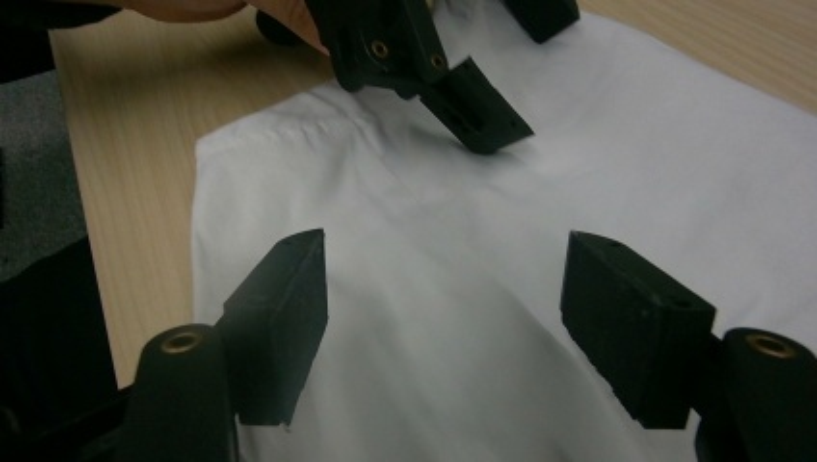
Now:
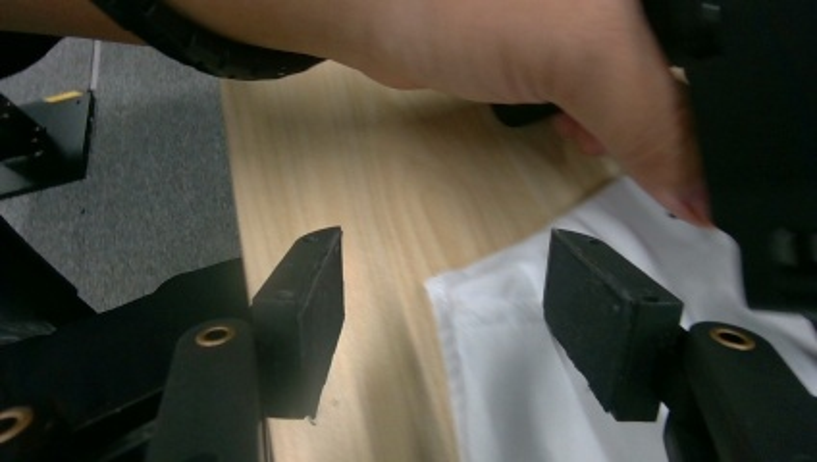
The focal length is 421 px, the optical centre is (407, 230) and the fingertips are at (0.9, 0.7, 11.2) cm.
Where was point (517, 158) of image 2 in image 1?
[287, 70]
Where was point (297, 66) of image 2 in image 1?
[94, 15]
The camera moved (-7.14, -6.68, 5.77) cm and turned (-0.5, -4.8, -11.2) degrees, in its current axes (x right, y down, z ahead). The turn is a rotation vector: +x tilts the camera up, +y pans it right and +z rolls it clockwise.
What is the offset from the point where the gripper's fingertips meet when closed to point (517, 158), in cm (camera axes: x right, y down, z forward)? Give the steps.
Same point in image 1: (287, 70)
Lens distortion: small
With the camera's turn undone = (287, 70) rotated by (0.5, 4.8, 11.2) degrees = (357, 52)
Disparity in x = 357 - 517 = -160 px
Pixels from centre = 357 - 407 = -50 px
Depth = (focal length × move right - pixels from centre × move ahead) / disparity = (421 × (-7.14) - (-50) × 5.77) / (-160) = (-3005.94 - (-288.5)) / (-160) = -2717.44 / (-160) = 17.0 cm
Right of the camera = (x - centre x) × depth / focal length = (517 - 407) × 17.0 / 421 = 4.4 cm
Down from the camera = (y - centre y) × depth / focal length = (158 - 230) × 17.0 / 421 = -2.9 cm
From the fingertips = (right, down, depth) - fingertips = (4.4, -2.9, 17.0) - (0.9, 0.7, 11.2) = (3.5, -3.6, 5.8) cm
Between the fingers? no
